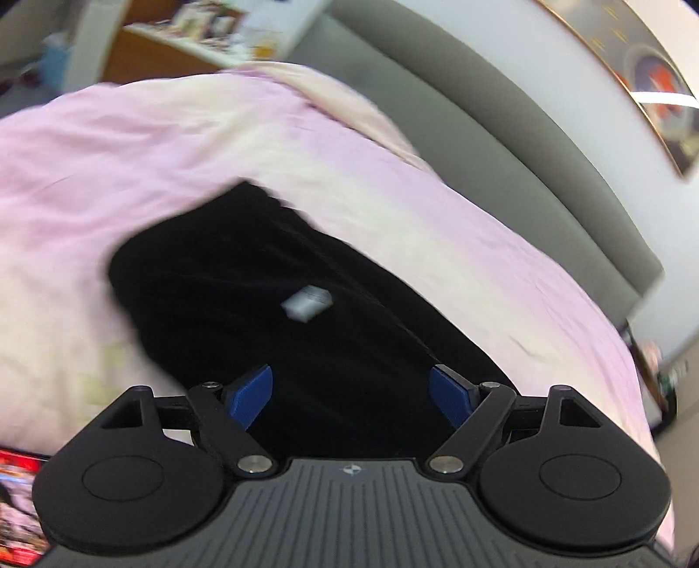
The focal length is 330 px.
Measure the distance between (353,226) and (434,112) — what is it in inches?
33.41

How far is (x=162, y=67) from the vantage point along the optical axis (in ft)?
2.852

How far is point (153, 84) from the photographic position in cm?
42.0

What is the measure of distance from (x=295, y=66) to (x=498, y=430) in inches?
37.71

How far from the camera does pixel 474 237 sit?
2.339ft

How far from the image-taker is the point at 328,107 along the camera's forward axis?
0.760m

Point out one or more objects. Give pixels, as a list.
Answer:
- small white fabric tag (306, 302)

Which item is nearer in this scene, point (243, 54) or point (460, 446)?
point (460, 446)

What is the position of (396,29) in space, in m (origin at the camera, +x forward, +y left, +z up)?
(0.915, -0.168, 1.005)

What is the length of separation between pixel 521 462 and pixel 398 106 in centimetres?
122.4

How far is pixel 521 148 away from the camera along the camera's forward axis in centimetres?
101.9

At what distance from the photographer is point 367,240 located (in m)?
0.457

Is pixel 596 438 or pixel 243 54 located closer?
pixel 596 438

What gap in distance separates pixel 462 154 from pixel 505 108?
26.2cm

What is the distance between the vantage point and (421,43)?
3.038ft

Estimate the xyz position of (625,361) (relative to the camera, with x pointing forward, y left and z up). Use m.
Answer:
(0.886, -1.000, -0.217)

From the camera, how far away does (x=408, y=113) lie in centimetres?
103.6

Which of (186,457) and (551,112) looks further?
(551,112)
